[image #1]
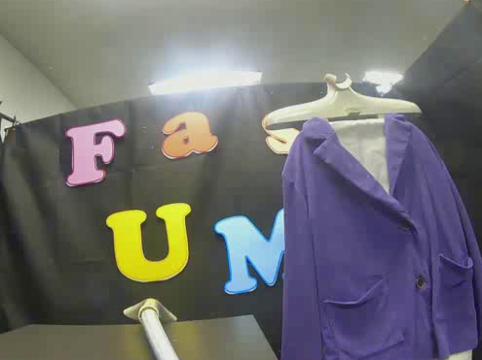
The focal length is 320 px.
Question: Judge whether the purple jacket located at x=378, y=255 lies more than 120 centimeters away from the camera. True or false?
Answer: False

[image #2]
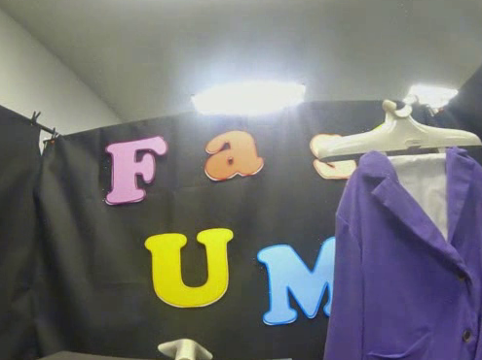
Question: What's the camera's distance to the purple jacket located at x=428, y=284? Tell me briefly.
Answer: Looks like 44.9 centimeters.

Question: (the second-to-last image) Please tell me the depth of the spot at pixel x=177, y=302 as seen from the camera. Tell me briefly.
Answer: 102.3 centimeters from the camera.

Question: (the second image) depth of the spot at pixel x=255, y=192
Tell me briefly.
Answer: Estimated at 120.6 centimeters.

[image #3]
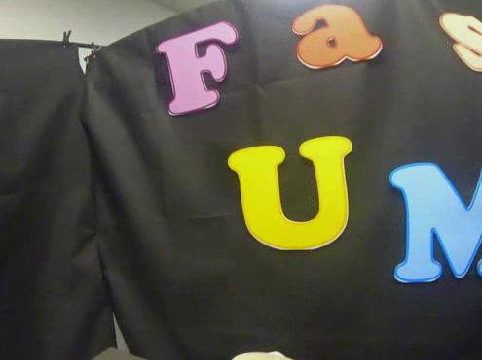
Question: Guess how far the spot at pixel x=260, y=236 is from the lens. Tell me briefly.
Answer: The camera is 83.7 centimeters from the spot at pixel x=260, y=236.

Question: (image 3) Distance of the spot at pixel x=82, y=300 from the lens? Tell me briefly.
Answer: 85.9 centimeters.

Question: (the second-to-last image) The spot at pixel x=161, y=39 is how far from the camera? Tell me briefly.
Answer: Depth: 231.7 centimeters.

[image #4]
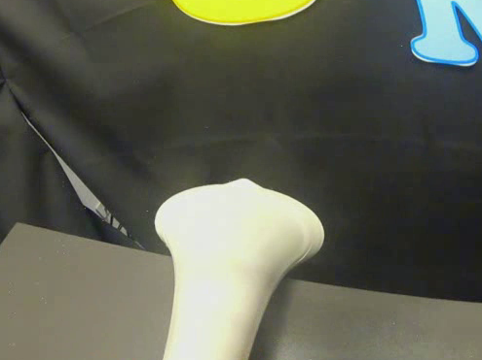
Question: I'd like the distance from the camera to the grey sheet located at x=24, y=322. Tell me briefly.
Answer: 21.5 centimeters.

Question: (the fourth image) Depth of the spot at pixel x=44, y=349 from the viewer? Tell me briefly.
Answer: The camera is 19.2 centimeters from the spot at pixel x=44, y=349.

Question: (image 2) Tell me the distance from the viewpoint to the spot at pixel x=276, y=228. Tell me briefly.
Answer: It's 112.3 centimeters away.

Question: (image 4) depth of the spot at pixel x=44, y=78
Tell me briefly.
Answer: That's 64.7 centimeters.

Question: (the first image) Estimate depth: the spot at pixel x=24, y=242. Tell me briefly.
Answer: The spot at pixel x=24, y=242 sits about 98.2 centimeters away.

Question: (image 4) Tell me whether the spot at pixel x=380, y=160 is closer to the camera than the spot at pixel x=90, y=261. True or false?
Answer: False

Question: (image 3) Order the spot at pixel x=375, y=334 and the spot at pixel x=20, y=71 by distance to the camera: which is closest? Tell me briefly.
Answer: The nearer one is the spot at pixel x=375, y=334.

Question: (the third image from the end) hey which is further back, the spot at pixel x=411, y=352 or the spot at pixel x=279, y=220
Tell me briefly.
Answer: The spot at pixel x=279, y=220 is further.

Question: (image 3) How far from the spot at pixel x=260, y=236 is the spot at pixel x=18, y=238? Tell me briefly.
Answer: That's roughly 70.2 centimeters.

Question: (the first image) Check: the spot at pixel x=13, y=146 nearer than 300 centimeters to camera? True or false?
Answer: True

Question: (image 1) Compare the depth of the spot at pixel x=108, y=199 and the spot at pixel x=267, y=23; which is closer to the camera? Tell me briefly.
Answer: It's the spot at pixel x=108, y=199.

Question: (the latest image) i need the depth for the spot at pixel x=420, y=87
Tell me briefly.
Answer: Maybe 47.9 centimeters.

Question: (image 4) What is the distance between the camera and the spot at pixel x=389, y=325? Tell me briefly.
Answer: 16.3 centimeters from the camera.

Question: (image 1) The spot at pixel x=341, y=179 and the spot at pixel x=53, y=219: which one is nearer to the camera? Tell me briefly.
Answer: Should be the spot at pixel x=341, y=179.

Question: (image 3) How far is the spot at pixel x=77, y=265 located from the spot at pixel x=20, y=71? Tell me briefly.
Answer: Around 80.4 centimeters.

